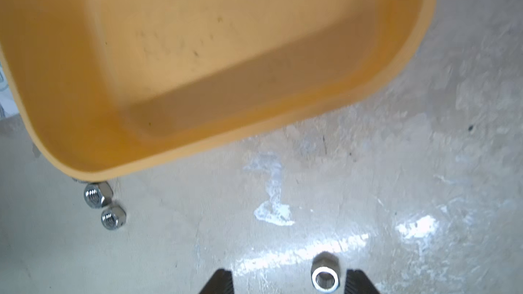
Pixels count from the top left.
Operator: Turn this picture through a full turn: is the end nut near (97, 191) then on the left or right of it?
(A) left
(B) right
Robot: (A) left
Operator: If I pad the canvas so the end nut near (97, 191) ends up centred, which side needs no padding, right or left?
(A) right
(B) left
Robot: (A) right
